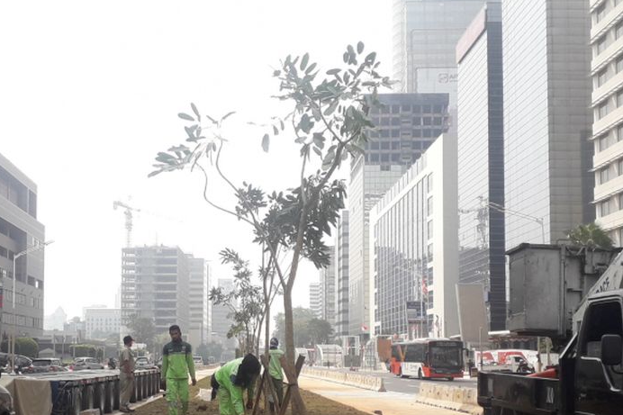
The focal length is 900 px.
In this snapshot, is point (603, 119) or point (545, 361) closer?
point (545, 361)

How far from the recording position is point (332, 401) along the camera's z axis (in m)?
28.3

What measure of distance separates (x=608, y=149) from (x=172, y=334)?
2431 inches

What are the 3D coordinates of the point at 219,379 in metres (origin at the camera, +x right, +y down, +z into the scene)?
(-1.19, 2.22, 11.48)

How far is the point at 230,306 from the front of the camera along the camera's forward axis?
125 ft

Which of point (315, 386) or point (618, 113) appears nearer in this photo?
point (315, 386)

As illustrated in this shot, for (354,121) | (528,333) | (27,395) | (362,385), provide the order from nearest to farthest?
(354,121) < (528,333) < (27,395) < (362,385)

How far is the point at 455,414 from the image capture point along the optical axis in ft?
82.6

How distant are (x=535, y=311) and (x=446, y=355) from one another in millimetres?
49361

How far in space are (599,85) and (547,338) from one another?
65191 mm

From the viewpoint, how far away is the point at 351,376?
5706 centimetres

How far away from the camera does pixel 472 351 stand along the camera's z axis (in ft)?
263

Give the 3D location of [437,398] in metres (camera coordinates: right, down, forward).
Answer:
(4.08, 6.24, 29.57)

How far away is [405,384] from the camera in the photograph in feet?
175

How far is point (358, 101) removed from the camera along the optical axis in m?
7.04

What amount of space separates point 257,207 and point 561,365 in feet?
19.4

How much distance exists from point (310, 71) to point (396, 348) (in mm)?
66110

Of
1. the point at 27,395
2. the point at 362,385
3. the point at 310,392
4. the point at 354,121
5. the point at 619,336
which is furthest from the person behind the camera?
the point at 362,385

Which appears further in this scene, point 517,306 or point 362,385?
point 362,385

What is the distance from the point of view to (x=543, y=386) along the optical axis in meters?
10.8

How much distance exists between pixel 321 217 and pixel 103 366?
28.6 m

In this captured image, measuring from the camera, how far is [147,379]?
29482mm

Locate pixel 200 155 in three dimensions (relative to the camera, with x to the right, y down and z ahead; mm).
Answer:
(-891, -417, 7164)
